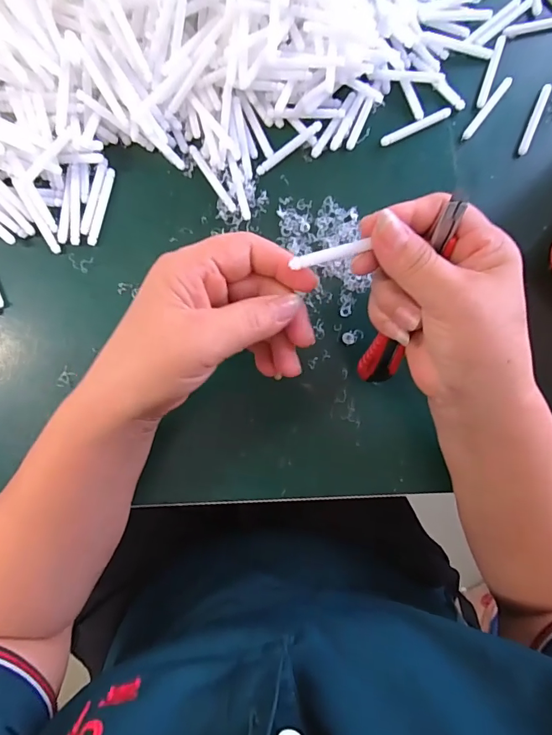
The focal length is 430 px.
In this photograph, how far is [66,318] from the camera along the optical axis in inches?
12.70

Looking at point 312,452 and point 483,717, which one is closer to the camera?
point 483,717

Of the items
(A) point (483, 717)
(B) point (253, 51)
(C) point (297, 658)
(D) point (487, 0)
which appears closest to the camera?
(A) point (483, 717)

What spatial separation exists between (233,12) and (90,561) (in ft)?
1.266

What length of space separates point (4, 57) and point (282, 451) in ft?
1.073

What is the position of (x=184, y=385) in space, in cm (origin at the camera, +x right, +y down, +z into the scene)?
(-4.7, 0.9, 22.2)

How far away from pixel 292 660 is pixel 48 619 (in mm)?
169

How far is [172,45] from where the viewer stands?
303 mm

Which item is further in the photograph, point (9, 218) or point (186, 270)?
point (9, 218)

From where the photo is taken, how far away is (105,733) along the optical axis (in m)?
0.185

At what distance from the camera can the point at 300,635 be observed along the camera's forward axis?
9.49 inches

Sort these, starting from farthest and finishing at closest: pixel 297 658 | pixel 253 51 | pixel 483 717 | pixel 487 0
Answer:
pixel 487 0, pixel 253 51, pixel 297 658, pixel 483 717

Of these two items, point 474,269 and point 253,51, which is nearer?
point 474,269

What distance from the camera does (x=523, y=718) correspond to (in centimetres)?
19.1

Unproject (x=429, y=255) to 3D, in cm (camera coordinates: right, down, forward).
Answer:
(7.7, -5.7, 21.7)

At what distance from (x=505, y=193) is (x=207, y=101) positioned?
0.238 metres

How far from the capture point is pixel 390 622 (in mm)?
249

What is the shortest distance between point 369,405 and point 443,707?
7.15 inches

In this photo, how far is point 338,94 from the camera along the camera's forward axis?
33.3cm

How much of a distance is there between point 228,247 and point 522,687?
25.6cm

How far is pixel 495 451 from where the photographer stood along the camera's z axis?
0.827 feet

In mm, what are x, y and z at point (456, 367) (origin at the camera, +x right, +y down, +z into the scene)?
(96, 0, 229)

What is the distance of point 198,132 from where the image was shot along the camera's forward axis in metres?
0.324
